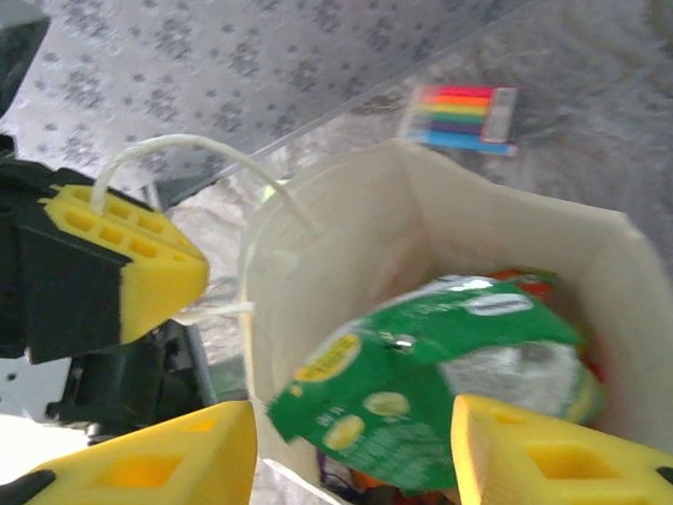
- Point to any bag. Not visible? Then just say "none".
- [360, 232]
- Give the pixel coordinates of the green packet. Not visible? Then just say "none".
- [444, 376]
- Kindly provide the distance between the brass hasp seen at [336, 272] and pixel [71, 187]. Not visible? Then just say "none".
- none
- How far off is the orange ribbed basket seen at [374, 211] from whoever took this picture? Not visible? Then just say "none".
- none
